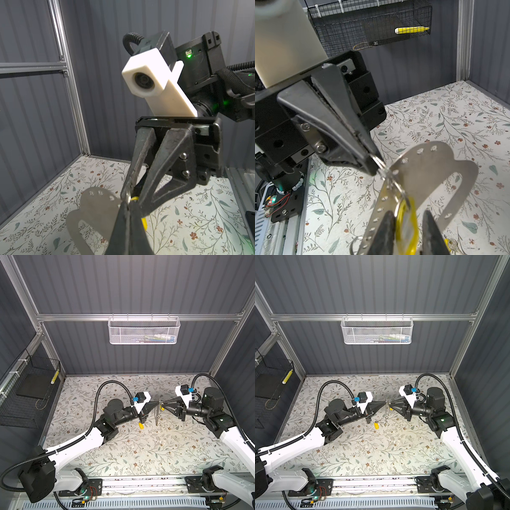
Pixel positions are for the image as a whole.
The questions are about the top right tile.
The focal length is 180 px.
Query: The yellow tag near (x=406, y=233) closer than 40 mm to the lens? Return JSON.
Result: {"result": false}
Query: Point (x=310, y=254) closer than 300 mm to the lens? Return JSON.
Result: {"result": false}
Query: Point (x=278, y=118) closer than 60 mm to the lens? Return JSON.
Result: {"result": false}
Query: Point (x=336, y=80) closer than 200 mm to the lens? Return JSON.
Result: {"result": true}
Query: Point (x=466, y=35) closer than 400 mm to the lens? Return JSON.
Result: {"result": false}
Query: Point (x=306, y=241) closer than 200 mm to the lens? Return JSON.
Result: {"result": false}
